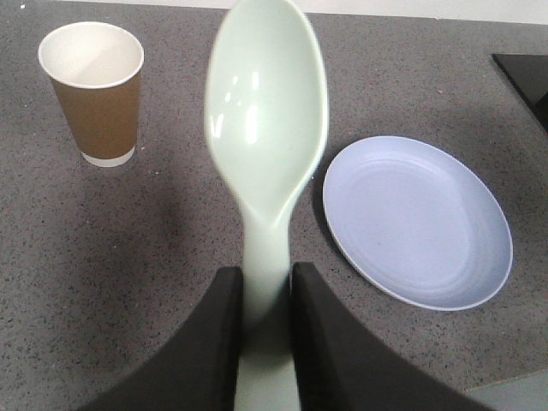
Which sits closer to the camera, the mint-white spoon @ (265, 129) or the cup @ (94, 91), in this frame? Between the mint-white spoon @ (265, 129) and the cup @ (94, 91), the one more in the foreground is the mint-white spoon.
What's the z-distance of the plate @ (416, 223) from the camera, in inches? The plate @ (416, 223) lies at roughly 19.5 inches from the camera.
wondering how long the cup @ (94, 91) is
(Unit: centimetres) From one end to the other, the cup @ (94, 91) is roughly 13.4 centimetres.
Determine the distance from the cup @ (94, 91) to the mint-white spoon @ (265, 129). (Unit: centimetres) The direct distance between the cup @ (94, 91) and the mint-white spoon @ (265, 129) works out to 27.7 centimetres.
